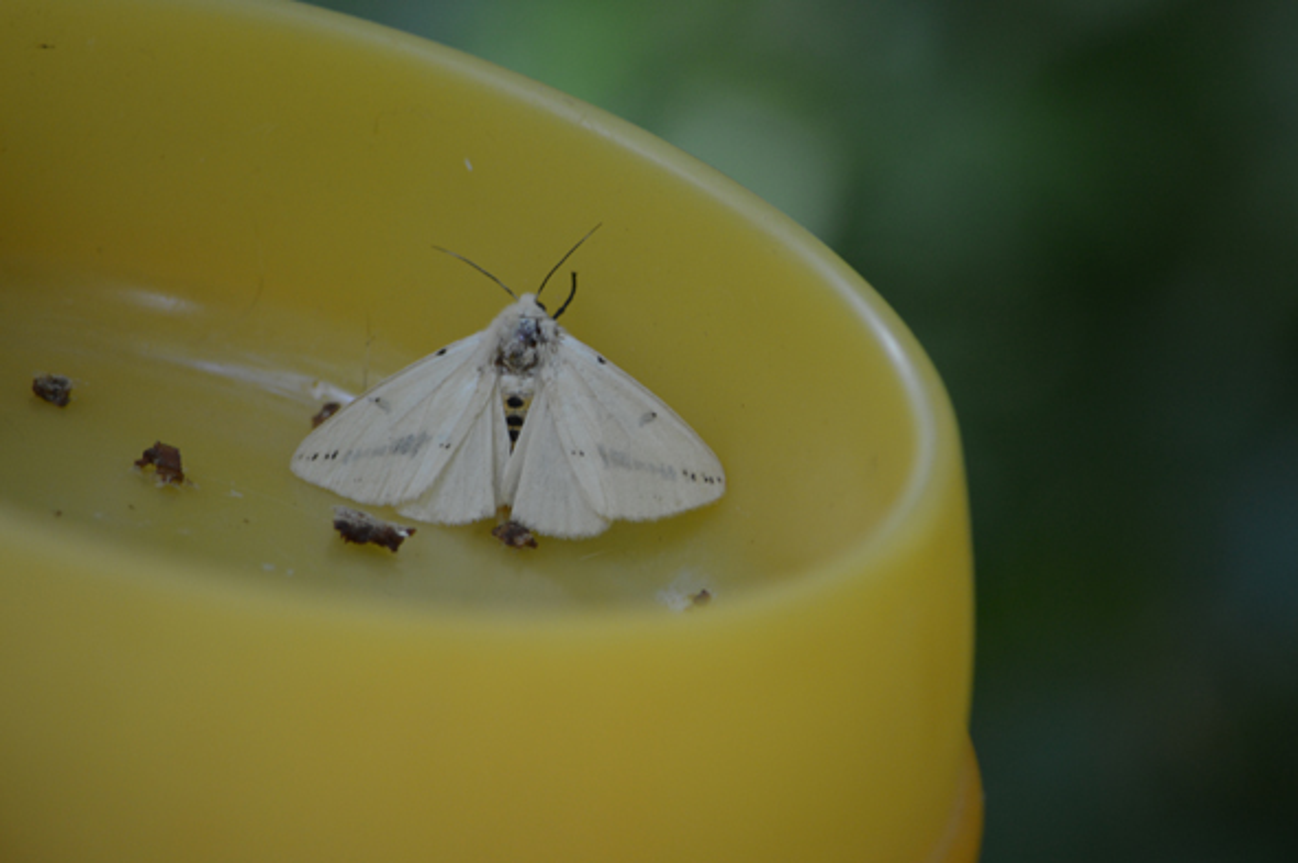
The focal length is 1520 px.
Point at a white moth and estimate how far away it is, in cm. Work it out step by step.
Location: (517, 433)
Edge pixels: (310, 433), (714, 455)
Span in the image = √((714 - 310)² + (455 - 433)²) = 405 px
Physical span ≈ 3.7 cm
Distance = focal length · physical span / span in the image = 1520 · 3.7 / 405 = 13.9 cm
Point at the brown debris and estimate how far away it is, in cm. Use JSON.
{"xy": [370, 530], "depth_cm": 13.8}
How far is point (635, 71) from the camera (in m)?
0.188
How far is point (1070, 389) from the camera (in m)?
0.187
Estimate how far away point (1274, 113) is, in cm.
17.1
